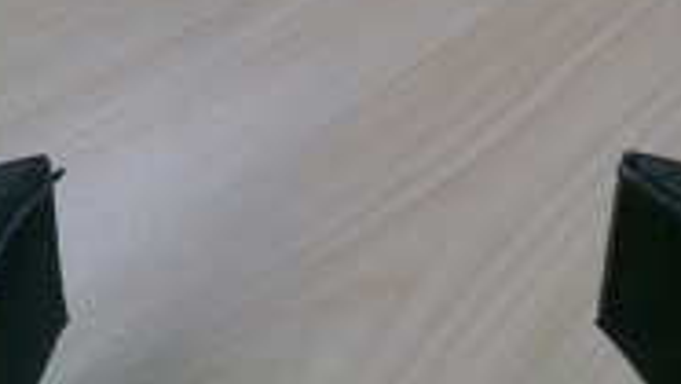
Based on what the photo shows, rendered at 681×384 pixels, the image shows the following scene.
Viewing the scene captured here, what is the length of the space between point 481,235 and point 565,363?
1.25 inches

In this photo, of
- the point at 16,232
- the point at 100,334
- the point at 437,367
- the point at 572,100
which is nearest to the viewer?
the point at 16,232

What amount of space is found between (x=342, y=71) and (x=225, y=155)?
0.04 metres

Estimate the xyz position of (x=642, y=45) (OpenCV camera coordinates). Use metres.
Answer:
(0.084, -0.042, 0.232)

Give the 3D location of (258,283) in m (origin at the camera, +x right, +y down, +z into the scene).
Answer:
(-0.017, 0.018, 0.159)

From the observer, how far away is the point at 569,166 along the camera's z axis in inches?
7.93

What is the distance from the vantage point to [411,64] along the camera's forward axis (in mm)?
200

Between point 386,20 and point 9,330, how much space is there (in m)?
0.14

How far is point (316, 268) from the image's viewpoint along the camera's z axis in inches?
6.50

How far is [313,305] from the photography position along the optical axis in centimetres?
16.1

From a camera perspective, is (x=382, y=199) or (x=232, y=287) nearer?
(x=232, y=287)

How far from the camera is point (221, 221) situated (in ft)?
0.53

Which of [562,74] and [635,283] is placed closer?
[635,283]

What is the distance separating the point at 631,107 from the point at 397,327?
98mm

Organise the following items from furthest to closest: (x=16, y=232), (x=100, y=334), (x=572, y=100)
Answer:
(x=572, y=100) > (x=100, y=334) > (x=16, y=232)

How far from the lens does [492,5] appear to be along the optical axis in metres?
0.22

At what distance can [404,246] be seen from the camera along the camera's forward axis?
175mm

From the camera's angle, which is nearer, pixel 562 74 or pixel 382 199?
pixel 382 199

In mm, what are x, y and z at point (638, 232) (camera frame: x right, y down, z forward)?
(35, 5, 97)

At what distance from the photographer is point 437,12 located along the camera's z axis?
210mm

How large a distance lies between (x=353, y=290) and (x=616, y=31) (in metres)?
0.12

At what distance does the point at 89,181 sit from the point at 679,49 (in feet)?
0.56

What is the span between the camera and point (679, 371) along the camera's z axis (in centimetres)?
9.3
